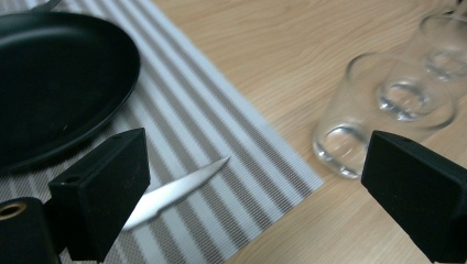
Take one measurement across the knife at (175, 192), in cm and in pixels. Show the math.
True size ~ 1.5 cm
Edge pixels: (170, 183), (179, 199)
Size in pixels = sqrt((179 - 170)**2 + (199 - 183)**2) = 18 px
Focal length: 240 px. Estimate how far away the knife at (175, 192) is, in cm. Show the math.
Depth = focal length * true size / size in pixels = 240 * 1.5 / 18 = 20.0 cm
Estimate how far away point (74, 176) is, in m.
0.061
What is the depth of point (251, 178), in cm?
20.8
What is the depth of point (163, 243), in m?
0.174
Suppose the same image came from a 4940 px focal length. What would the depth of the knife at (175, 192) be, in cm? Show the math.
Depth = focal length * true size / size in pixels = 4940 * 1.5 / 18 = 411.7 cm
